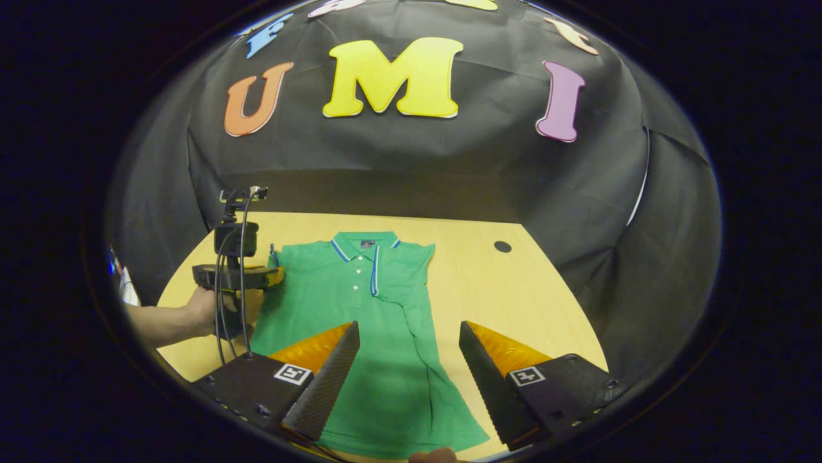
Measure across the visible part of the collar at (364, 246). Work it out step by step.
True size ~ 16.0 cm
Edge pixels: (334, 247), (396, 246)
Size in the image = sqrt((396 - 334)**2 + (247 - 246)**2) = 62 px
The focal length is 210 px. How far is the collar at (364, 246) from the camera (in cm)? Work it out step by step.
Distance = focal length * true size / size in the image = 210 * 16.0 / 62 = 54.2 cm
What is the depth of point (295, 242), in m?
0.498
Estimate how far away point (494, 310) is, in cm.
36.6
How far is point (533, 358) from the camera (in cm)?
7.7
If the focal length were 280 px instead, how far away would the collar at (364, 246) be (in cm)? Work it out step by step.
Distance = focal length * true size / size in the image = 280 * 16.0 / 62 = 72.3 cm
